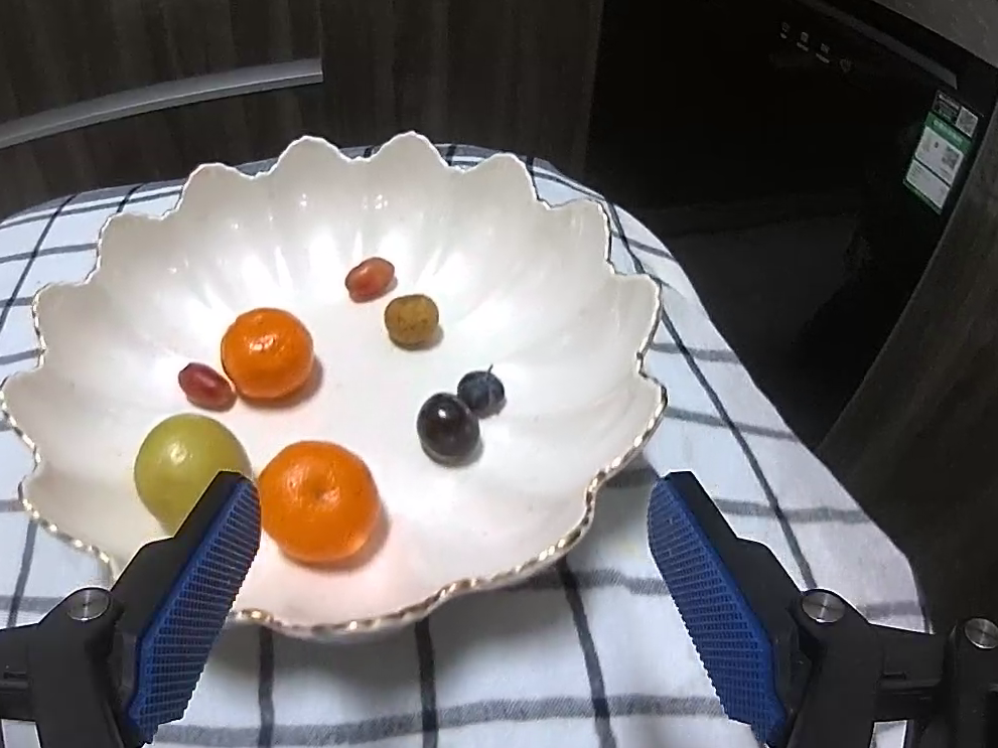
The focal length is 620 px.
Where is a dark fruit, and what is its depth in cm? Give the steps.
Pixel: (447, 429)
Endpoints: (423, 406), (471, 454)
Size in the image = √((471 − 423)² + (454 − 406)²) = 68 px
Real size ≈ 2.9 cm
Depth = focal length × real size ÷ size in the image = 620 × 2.9 ÷ 68 = 26.4 cm
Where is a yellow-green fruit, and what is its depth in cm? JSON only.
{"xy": [184, 451], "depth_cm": 21.3}
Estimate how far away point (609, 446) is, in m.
0.216
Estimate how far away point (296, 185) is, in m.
0.354
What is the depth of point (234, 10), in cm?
71.7
